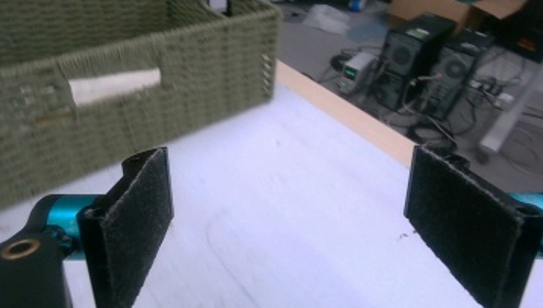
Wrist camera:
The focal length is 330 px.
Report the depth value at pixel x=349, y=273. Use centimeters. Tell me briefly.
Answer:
Pixel x=349, y=273 sits about 27.4 cm away.
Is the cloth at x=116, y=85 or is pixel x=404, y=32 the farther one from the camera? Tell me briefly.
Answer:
The farther one is pixel x=404, y=32.
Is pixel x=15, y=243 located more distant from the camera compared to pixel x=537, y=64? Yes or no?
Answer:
no
